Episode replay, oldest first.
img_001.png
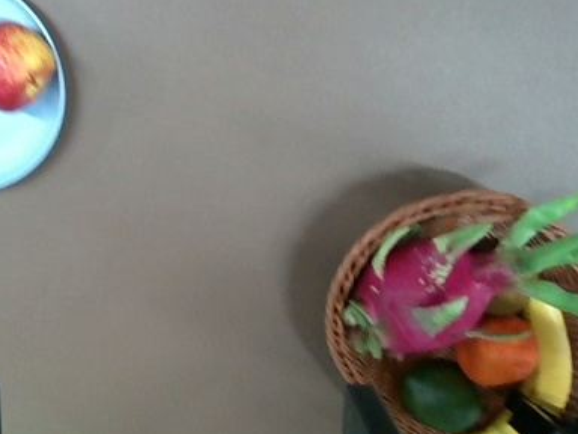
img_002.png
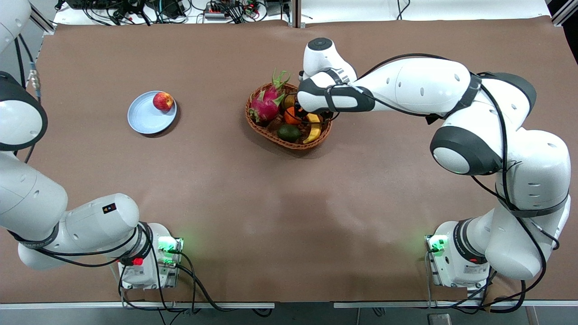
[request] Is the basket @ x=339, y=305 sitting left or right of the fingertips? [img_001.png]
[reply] Right.
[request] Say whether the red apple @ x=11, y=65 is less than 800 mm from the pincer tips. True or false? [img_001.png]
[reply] True.
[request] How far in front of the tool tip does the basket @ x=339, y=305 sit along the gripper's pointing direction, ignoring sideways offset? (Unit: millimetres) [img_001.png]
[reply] Around 349 mm.
